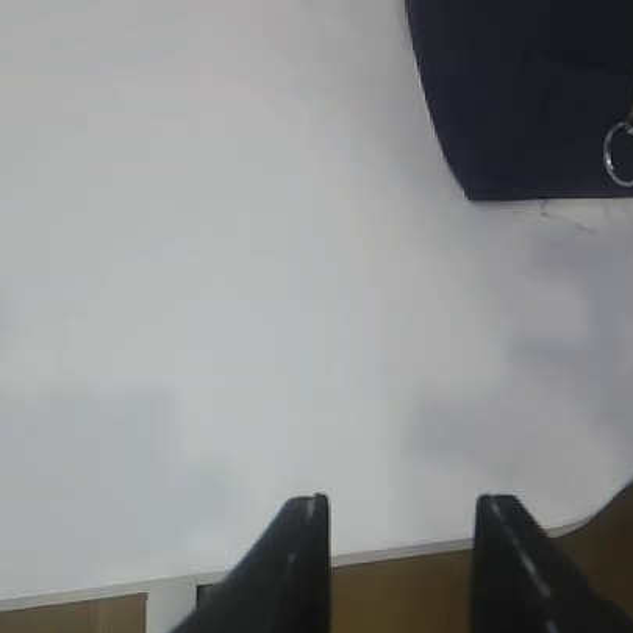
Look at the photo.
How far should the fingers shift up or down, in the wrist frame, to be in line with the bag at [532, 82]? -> Up 0.063 m.
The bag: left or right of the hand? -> Right.
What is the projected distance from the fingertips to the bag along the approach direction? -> Approx. 0.280 m.
